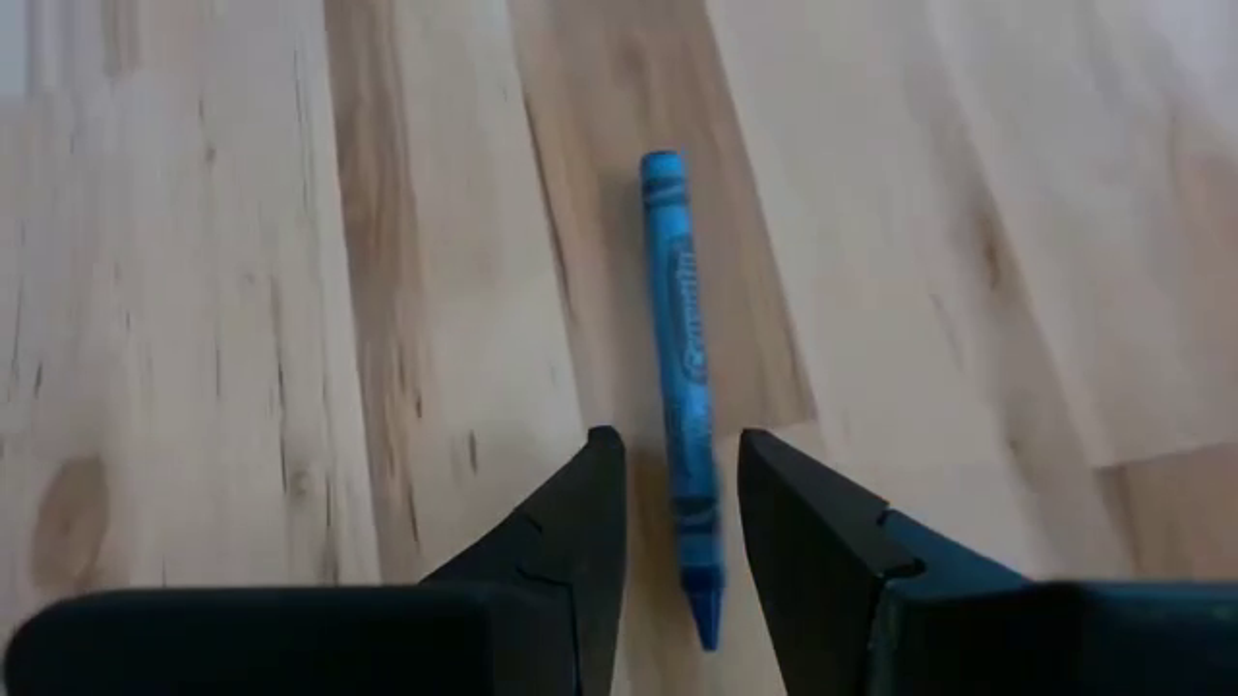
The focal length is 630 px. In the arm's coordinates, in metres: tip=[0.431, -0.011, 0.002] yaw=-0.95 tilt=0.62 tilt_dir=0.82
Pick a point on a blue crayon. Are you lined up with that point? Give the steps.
Blue crayon: pixel (664, 174)
Going straight down, the gripper lands at: (692, 454)
Offset right in the picture ≈ -0.004 m
Offset up in the picture ≈ 0.052 m
Picture right, in the arm's axes = (cos(yaw), sin(yaw)) = (cos(-0.95), sin(-0.95)) = (0.582, -0.813)
Picture up, in the arm's axes = (-sin(yaw), cos(yaw)) = (0.813, 0.582)
Move = offset right × picture right + offset up × picture up = -0.004 × (0.582, -0.813) + 0.052 × (0.813, 0.582) = (0.040, 0.034) m
Target = tip + move = (0.431, -0.011) + (0.040, 0.034) = (0.471, 0.023) m
Length of the move = √(0.040² + 0.034²) = 0.052 m
Lined up (within 0.02 m)? 0.052 ≥ 0.02, so no
